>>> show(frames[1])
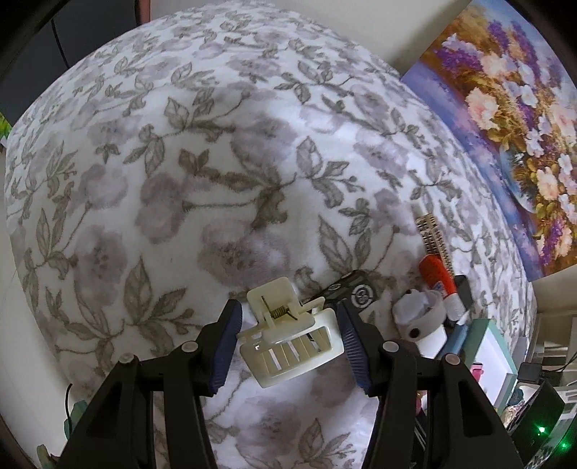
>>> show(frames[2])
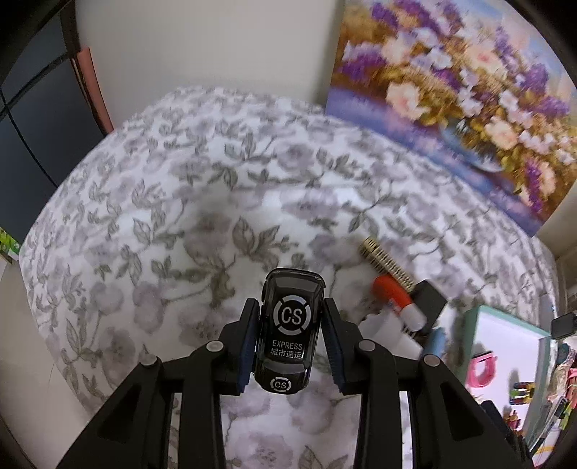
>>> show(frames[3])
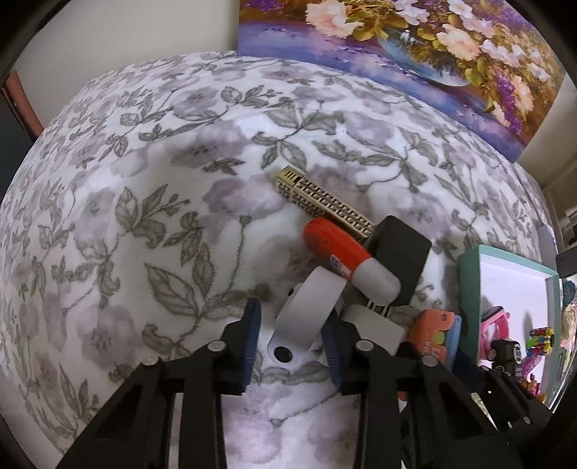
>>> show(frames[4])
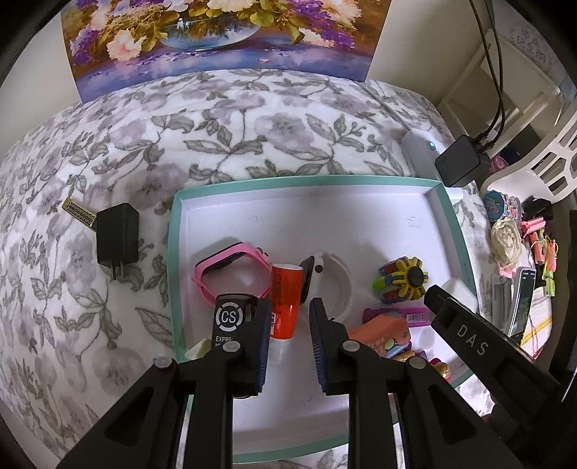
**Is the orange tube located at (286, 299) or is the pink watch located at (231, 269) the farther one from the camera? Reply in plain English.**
It's the pink watch.

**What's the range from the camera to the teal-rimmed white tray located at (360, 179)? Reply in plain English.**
20.3 cm from the camera.

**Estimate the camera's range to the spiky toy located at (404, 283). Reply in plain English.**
Somewhere near 16.0 cm.

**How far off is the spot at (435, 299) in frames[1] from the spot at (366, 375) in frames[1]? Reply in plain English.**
I'd say 15.4 cm.

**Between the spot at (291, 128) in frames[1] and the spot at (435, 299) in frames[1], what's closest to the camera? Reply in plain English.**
The spot at (435, 299) in frames[1] is the nearer one.

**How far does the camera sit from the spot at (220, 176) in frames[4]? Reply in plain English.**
21.3 cm, roughly.

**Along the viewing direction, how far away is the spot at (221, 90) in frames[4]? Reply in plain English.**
Roughly 25.9 cm.

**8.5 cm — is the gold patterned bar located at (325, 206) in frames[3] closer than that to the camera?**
Nope.

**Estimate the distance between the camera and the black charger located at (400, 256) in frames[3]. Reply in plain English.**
Close to 13.5 cm.

